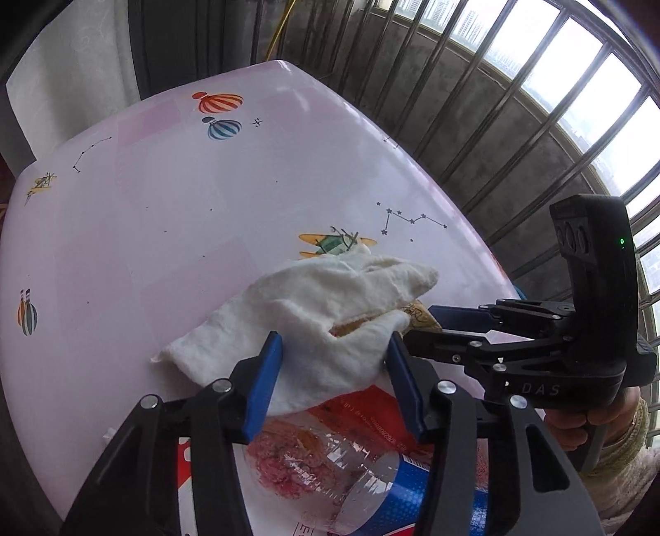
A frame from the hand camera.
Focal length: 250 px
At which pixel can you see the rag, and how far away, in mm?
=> <322, 305>, 125 mm
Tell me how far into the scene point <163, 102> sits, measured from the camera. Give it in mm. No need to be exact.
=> 237 mm
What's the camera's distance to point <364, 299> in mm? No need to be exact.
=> 126 mm
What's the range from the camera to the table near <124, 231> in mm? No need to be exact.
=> 162 mm
